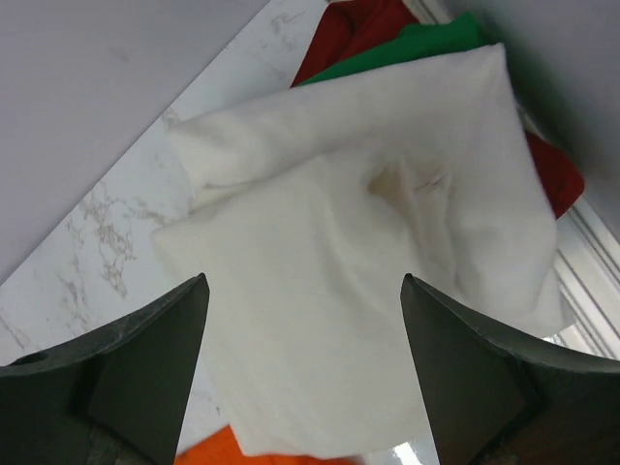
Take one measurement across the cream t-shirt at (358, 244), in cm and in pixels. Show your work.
Actual size ≈ 23.8 cm
Edge pixels: (309, 85), (416, 431)
Size in pixels = √((416 − 309)² + (431 − 85)²) = 362 px
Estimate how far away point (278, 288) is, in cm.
24.5
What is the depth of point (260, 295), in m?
0.258
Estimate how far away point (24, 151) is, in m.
0.349
